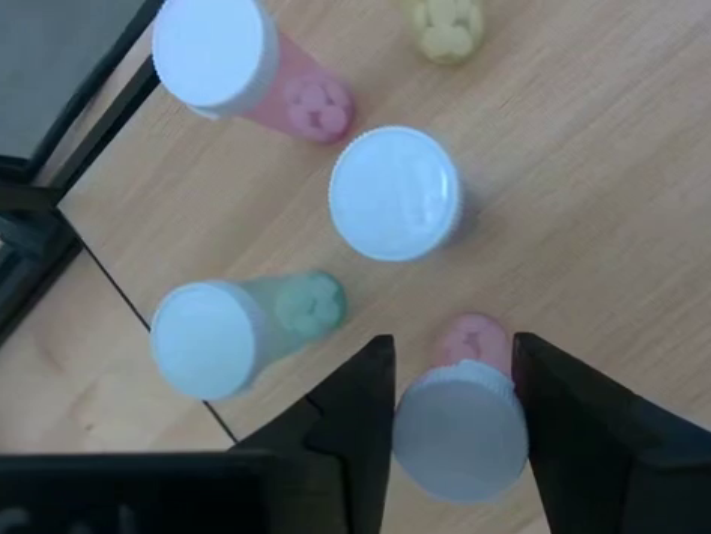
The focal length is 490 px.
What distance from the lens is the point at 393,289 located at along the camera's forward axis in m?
0.16

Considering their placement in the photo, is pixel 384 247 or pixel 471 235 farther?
pixel 471 235

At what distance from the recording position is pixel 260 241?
17.6cm

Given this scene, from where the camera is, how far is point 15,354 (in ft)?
0.90

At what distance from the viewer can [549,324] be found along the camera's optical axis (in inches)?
5.74

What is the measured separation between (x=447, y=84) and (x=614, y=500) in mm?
126

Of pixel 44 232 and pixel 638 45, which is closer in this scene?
pixel 638 45

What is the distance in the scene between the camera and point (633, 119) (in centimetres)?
13.3

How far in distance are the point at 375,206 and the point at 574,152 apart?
0.257ft

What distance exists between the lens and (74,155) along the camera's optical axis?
229 mm

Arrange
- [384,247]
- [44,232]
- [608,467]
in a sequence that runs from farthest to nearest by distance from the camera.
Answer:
[44,232] → [384,247] → [608,467]

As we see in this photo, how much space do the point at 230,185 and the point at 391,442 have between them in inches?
4.61

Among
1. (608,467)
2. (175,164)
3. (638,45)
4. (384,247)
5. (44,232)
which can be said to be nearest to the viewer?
(608,467)

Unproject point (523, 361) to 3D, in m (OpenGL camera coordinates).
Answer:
(0.033, -0.018, -0.092)

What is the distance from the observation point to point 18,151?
264mm

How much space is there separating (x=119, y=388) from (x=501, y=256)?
0.20 m

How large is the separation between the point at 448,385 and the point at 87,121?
0.728 ft

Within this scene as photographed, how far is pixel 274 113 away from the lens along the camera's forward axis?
122 mm

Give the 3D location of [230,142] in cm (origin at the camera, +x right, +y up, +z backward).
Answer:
(-4.3, 4.4, -17.7)

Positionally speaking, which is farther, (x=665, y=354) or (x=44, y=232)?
(x=44, y=232)

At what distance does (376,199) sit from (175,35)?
0.186 feet

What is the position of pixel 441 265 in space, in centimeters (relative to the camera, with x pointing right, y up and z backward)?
(2.8, 0.0, -15.6)

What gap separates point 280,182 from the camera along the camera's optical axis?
0.564ft
